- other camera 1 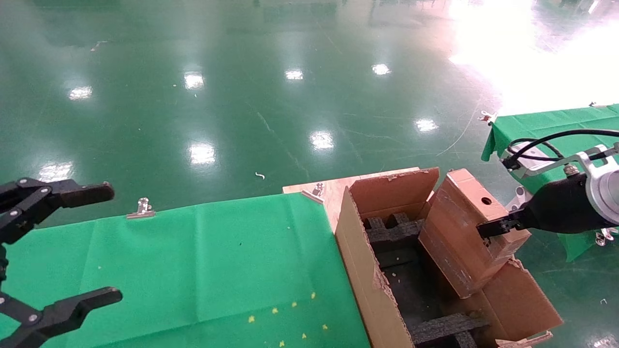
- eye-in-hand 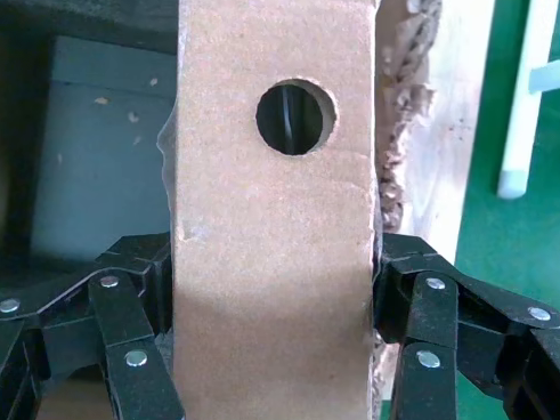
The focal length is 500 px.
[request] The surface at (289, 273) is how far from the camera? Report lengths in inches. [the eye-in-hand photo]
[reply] 5.0 inches
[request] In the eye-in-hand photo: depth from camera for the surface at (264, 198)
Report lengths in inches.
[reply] 4.9 inches
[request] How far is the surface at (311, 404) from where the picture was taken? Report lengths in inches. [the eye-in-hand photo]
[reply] 5.1 inches
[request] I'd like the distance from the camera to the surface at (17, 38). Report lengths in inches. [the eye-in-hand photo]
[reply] 16.7 inches
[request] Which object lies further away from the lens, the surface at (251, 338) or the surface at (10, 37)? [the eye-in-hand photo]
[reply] The surface at (10, 37)
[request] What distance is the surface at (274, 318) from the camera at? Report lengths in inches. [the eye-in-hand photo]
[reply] 5.0 inches
